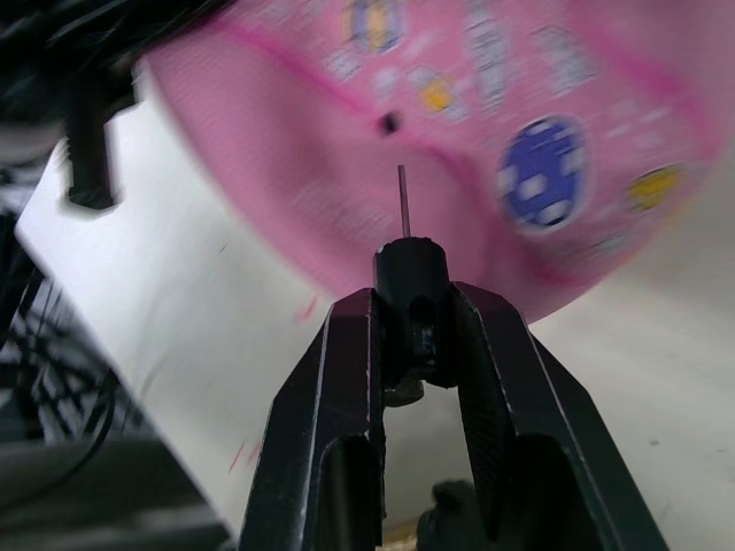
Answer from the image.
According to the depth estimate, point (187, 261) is 311 millimetres from the camera.
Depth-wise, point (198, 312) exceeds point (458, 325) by 203 millimetres.
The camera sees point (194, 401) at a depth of 271 millimetres.
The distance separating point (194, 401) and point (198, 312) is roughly 56 millimetres.
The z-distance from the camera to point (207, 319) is 284 millimetres.
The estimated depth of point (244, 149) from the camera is 130 millimetres.
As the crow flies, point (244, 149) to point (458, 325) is 82 millimetres.
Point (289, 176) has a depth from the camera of 129 millimetres.
